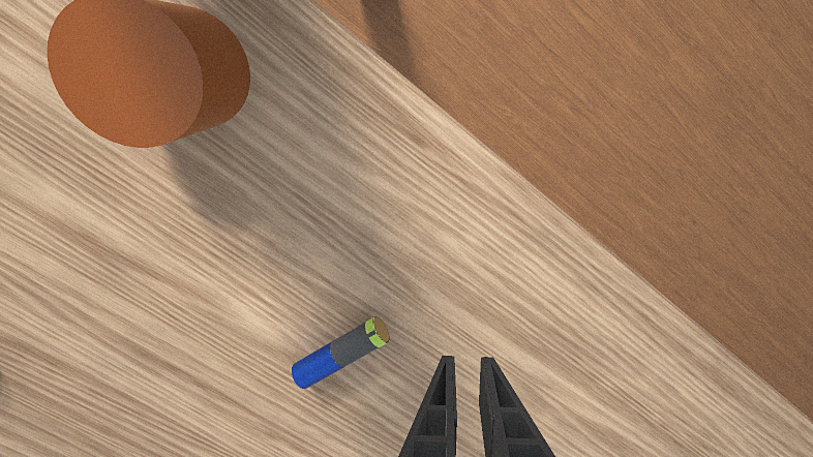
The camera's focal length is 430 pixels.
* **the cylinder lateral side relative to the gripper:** left
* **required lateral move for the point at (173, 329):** left
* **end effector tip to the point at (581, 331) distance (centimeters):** 16.8
